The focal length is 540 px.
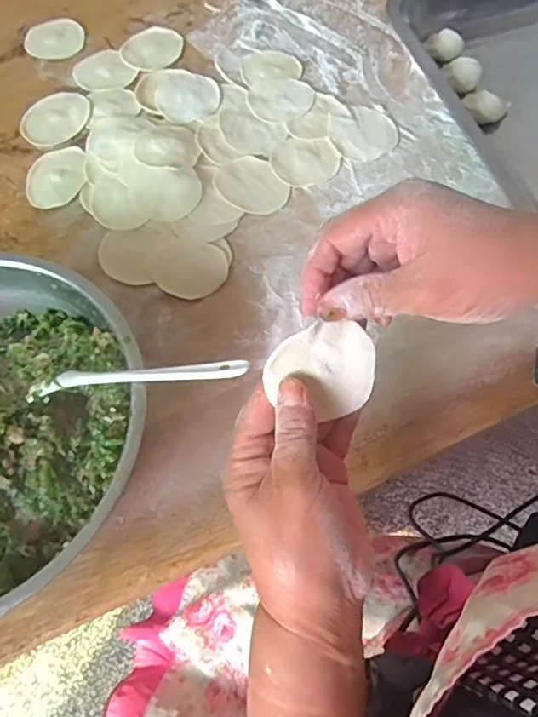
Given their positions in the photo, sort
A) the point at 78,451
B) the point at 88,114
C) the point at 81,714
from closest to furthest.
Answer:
1. the point at 78,451
2. the point at 88,114
3. the point at 81,714

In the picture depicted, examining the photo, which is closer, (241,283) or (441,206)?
(441,206)

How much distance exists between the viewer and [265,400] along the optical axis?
275 millimetres

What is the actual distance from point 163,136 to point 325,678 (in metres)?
0.43

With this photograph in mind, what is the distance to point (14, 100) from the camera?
535mm

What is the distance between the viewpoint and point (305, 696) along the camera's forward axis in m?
0.24

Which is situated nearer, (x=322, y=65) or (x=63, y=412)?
(x=63, y=412)

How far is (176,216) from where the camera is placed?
453 millimetres

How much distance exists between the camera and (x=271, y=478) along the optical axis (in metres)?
0.26

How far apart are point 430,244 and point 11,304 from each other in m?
0.29

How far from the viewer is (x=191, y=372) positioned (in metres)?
0.29

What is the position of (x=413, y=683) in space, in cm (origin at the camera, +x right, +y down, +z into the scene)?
(7.3, 16.4, 27.3)

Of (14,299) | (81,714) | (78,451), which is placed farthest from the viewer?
(81,714)

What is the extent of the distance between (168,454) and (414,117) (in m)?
0.38

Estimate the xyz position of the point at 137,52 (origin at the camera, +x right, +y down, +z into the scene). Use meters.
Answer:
(-0.135, -0.313, 0.553)

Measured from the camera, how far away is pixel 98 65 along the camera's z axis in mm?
546

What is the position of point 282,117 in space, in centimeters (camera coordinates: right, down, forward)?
(1.2, -22.4, 50.2)

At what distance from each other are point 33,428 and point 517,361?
0.33 meters

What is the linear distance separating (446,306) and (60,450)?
0.23 meters

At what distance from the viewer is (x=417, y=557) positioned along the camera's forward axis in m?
0.50

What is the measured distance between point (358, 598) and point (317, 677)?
40 millimetres

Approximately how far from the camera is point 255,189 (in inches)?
18.29
